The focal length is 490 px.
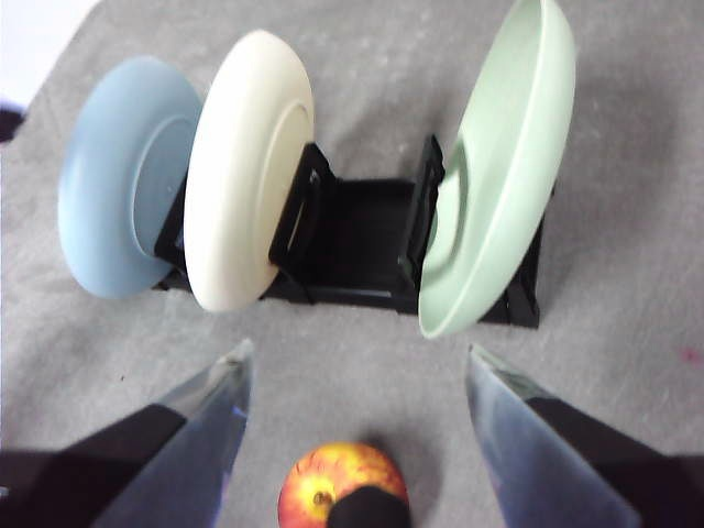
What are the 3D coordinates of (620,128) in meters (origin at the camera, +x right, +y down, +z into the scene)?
(0.193, -0.100, 0.371)

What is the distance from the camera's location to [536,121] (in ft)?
0.638

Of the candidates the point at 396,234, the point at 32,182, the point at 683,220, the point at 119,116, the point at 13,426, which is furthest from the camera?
the point at 32,182

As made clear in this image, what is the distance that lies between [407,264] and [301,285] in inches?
4.23

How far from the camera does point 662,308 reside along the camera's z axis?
1.004 ft

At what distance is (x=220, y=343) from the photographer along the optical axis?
1.427 feet

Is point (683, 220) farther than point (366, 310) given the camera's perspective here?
No

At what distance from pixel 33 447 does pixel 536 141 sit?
0.518 metres

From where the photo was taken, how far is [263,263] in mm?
348

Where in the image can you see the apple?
(336, 488)

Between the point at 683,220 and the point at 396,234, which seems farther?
the point at 396,234

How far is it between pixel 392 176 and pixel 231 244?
0.642ft

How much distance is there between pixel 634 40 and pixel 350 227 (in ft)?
0.901

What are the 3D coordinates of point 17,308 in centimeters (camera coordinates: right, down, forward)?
(-40.2, 5.4, 58.2)

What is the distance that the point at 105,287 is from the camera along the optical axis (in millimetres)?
379

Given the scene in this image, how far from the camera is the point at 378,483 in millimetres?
276

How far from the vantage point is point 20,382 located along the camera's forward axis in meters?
0.520

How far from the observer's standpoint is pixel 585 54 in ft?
1.357
